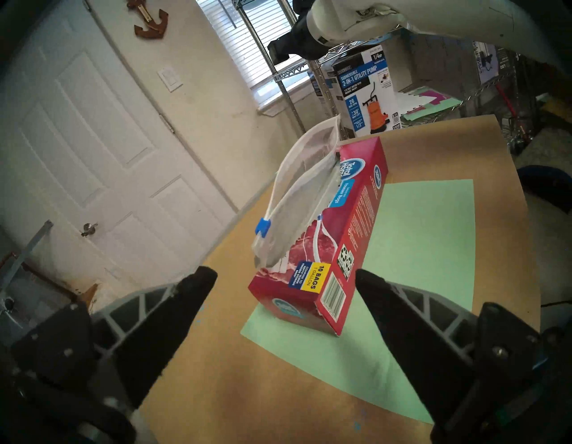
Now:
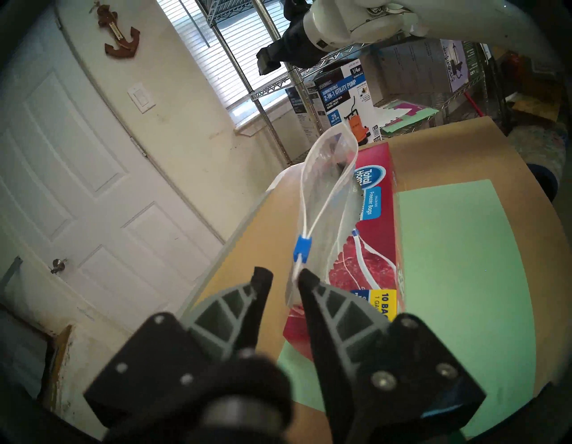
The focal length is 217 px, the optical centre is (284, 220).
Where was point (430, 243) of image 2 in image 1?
[395, 233]
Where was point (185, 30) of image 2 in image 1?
[212, 11]
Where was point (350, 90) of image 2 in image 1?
[370, 75]
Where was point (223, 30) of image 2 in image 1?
[248, 11]
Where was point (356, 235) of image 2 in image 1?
[320, 219]
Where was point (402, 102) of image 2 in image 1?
[428, 89]
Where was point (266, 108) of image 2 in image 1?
[289, 89]
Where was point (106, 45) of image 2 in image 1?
[136, 26]
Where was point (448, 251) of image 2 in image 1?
[409, 242]
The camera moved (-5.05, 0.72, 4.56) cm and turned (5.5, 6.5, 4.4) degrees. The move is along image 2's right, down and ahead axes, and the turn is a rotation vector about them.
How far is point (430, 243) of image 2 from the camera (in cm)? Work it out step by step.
Match in image 1: (395, 233)
Lens distortion: too large to triangulate
Estimated depth ≈ 22.2 cm
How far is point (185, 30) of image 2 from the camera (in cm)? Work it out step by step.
Match in image 1: (212, 11)
Lens distortion: too large to triangulate
Estimated depth ≈ 82.7 cm
